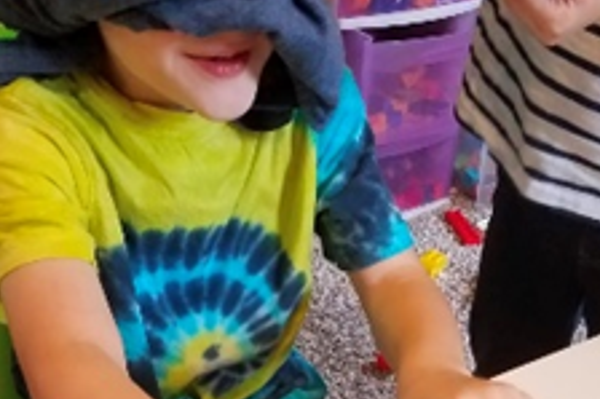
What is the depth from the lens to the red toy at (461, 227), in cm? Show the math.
Edges: (445, 211), (479, 245)
Physical size across the view ~ 8.3 cm
Apparent size = sqrt((479 - 445)**2 + (245 - 211)**2) = 48 px
Focal length ~ 1020 px
Depth = focal length * physical size / apparent size = 1020 * 8.3 / 48 = 176.4 cm
